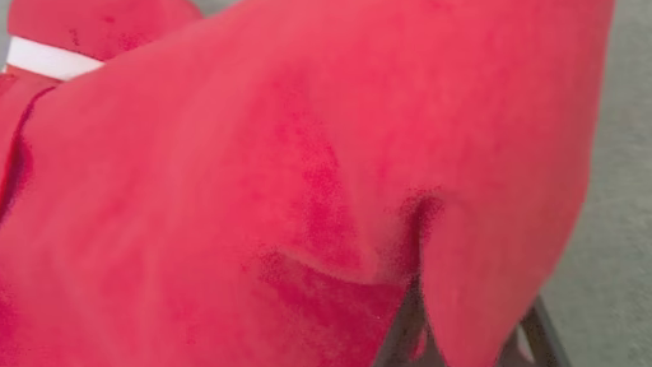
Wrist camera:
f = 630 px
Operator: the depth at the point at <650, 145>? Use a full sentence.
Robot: The point at <650, 145> has a depth from the camera of 152 millimetres.
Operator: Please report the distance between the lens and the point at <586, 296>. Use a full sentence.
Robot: Seen from the camera, the point at <586, 296> lies at a depth of 151 millimetres.
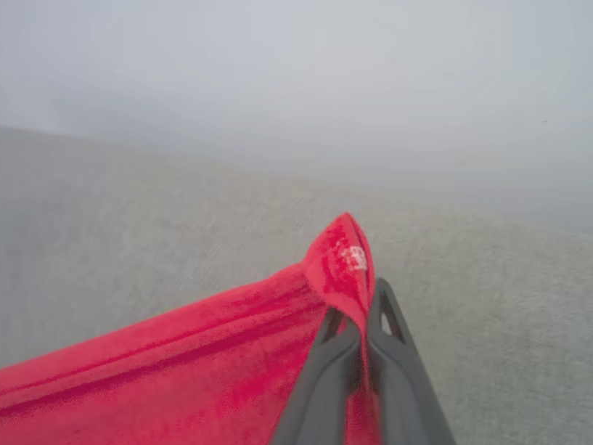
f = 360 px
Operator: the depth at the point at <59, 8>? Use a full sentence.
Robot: The point at <59, 8> has a depth from the camera of 470 millimetres.
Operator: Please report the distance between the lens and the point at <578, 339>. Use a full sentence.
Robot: Seen from the camera, the point at <578, 339> lies at a depth of 186 millimetres.
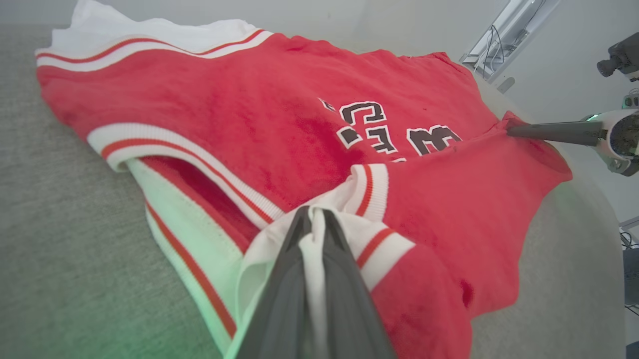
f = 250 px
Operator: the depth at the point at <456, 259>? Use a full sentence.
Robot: The point at <456, 259> has a depth from the camera of 142 millimetres.
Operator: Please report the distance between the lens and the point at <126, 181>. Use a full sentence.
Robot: Seen from the camera, the point at <126, 181> lies at a depth of 117 millimetres.
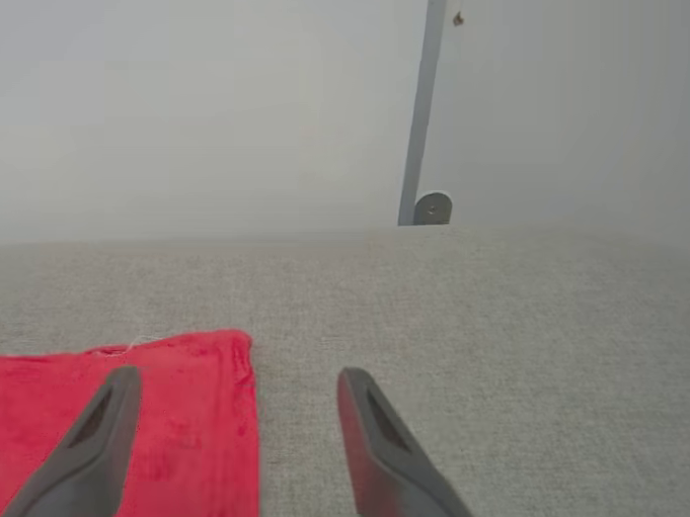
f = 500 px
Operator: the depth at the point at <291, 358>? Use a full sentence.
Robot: The point at <291, 358> has a depth from the camera of 246 millimetres.
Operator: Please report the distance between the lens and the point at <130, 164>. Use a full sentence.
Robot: Seen from the camera, the point at <130, 164> lies at a depth of 506 millimetres.
